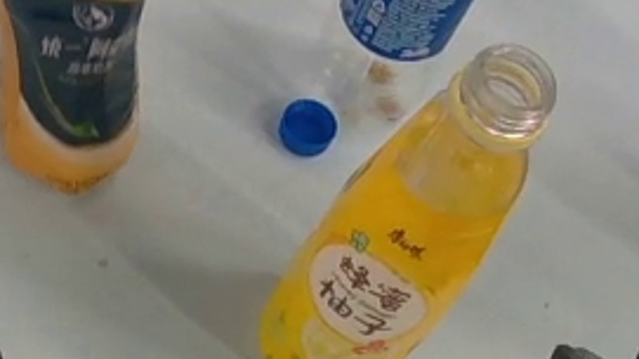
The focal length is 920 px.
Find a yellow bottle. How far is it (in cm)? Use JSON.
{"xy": [411, 227], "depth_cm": 30.9}
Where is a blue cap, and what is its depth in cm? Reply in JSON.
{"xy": [307, 128], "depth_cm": 51.0}
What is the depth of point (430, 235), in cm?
30.8
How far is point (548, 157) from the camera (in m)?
0.55
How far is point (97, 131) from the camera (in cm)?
41.2
